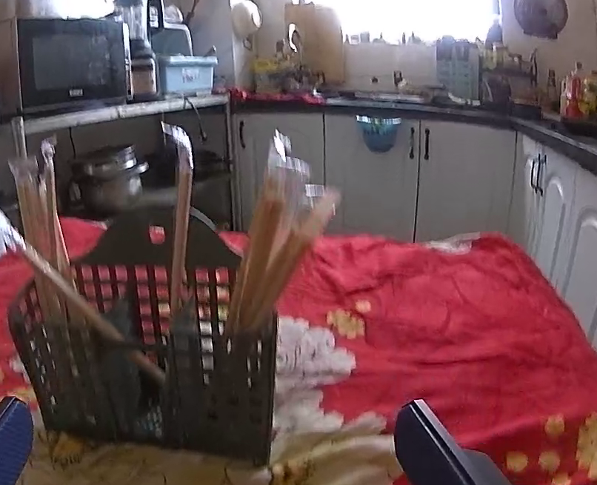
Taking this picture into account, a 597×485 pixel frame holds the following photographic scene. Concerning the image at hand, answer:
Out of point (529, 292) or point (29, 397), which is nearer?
point (29, 397)

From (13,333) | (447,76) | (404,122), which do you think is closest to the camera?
(13,333)

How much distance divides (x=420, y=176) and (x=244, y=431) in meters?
1.712

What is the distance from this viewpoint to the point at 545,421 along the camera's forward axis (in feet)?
0.955

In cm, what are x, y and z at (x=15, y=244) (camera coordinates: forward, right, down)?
(20.6, -14.8, -0.1)

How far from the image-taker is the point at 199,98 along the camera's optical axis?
175.7 cm

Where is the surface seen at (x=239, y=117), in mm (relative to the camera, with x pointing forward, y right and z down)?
(2001, -253, -569)

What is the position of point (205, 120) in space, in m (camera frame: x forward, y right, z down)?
(2.032, -0.415, -0.572)

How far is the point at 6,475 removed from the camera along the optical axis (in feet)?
0.253

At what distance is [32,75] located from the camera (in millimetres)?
957

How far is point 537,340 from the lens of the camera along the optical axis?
1.332ft

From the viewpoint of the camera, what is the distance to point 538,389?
1.124 ft

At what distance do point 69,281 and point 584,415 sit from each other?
417 millimetres

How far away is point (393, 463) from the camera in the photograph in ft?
0.889

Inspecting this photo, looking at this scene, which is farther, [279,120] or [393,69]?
[393,69]

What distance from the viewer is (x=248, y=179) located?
2.088 metres

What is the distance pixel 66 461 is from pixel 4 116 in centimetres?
104.0

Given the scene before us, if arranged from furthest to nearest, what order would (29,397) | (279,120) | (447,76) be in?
(447,76)
(279,120)
(29,397)

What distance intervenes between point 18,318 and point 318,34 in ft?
7.659

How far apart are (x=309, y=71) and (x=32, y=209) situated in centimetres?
220.5

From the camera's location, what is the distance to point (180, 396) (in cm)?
26.6

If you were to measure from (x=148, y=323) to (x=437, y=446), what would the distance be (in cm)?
27.6

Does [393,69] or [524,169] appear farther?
[393,69]
